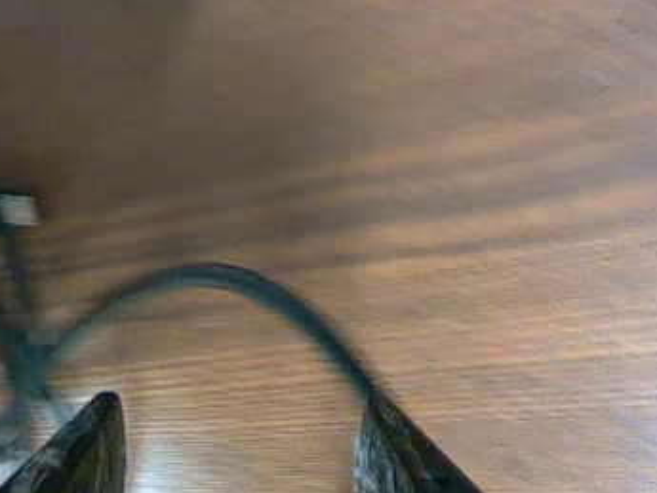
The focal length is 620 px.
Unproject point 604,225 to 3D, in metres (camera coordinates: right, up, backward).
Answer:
(0.059, 0.005, -0.145)

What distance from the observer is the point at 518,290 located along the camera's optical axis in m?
0.151

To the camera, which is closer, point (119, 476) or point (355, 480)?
point (119, 476)

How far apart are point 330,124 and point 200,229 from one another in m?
0.047

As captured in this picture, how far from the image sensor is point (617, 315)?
14.6cm

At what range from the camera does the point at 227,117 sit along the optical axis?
16.6 cm

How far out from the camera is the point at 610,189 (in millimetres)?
143

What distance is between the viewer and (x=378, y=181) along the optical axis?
157 millimetres

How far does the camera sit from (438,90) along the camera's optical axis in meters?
0.151

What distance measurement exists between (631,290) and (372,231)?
5.8cm

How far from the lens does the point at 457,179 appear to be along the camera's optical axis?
0.498ft

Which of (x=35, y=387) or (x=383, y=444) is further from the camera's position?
(x=35, y=387)

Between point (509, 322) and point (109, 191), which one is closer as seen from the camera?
point (509, 322)

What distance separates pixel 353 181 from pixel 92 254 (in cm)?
8.5

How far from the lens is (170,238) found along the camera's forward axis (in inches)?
6.92

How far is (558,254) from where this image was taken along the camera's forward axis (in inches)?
5.82

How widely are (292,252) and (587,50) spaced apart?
83 mm

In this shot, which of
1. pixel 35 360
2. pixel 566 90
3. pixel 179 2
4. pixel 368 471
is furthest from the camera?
pixel 35 360

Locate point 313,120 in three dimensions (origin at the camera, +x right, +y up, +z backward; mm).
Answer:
(-4, 33, -160)

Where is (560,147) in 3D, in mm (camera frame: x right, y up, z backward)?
(51, 22, -145)

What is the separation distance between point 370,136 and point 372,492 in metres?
0.097

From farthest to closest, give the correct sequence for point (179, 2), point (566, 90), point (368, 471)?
1. point (179, 2)
2. point (566, 90)
3. point (368, 471)

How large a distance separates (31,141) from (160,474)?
0.112 m
